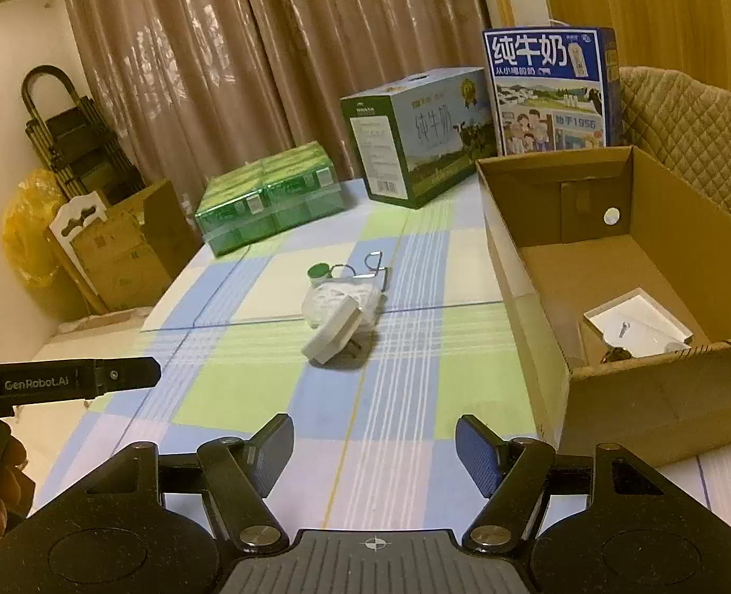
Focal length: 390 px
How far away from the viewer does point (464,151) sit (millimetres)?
683 mm

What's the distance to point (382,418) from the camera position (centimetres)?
33.5 cm

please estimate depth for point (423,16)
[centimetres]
119.1 cm

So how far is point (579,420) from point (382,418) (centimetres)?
18.8 cm

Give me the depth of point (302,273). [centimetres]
57.9 cm

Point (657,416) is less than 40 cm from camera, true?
yes

